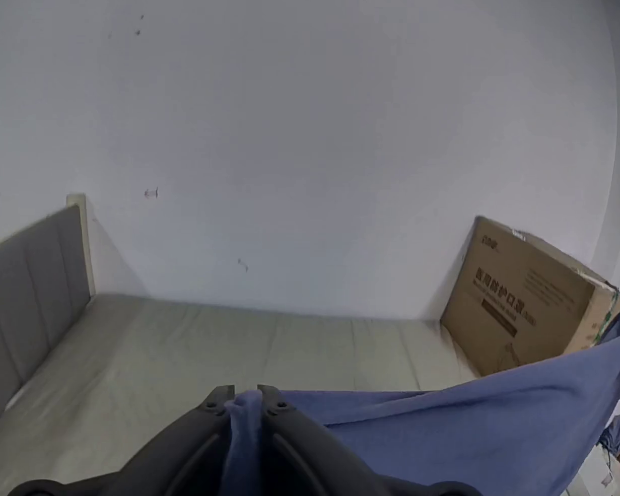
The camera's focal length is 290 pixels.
Question: Give an estimate of the distance between the spot at (393, 318) and the spot at (310, 207).
(a) 416 millimeters
(b) 286 millimeters
(c) 606 millimeters
Answer: c

Question: From the camera, how far is the spot at (310, 207)?
(a) 203 millimeters
(b) 438 millimeters
(c) 946 millimeters
Answer: c

Question: Is the spot at (107, 262) out past 2000 millimeters from the camera?
(a) Yes
(b) No
Answer: b

Question: The spot at (40, 188) — depth?
(a) 698 millimeters
(b) 415 millimeters
(c) 1174 millimeters
Answer: a

Question: From the camera, how far is the spot at (393, 318)?
(a) 748 millimeters
(b) 1181 millimeters
(c) 300 millimeters
(d) 473 millimeters
Answer: b

Question: Which of these two is further from the camera: the spot at (290, 229), the spot at (186, 367)?
(a) the spot at (186, 367)
(b) the spot at (290, 229)
Answer: b

Question: Compute the depth of the spot at (420, 48) in camera coordinates.
(a) 304 millimeters
(b) 496 millimeters
(c) 187 millimeters
(d) 808 millimeters
Answer: d

Question: Measure the spot at (40, 188) to the spot at (186, 367), straight line.
(a) 849 millimeters
(b) 475 millimeters
(c) 265 millimeters
(d) 148 millimeters
Answer: a

